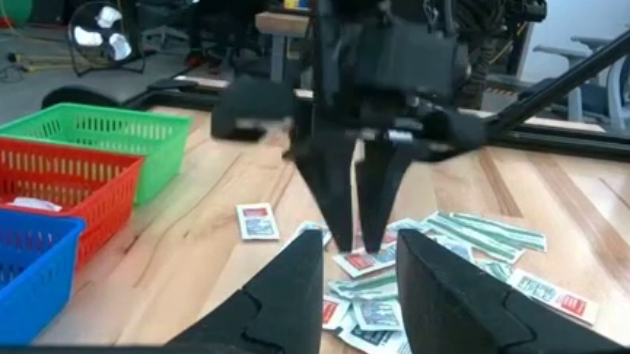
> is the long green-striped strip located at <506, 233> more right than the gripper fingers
Yes
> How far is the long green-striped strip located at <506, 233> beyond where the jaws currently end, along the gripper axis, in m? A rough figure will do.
0.30
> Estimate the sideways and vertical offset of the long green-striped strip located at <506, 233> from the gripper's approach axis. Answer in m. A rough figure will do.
0.16 to the right; 0.15 down
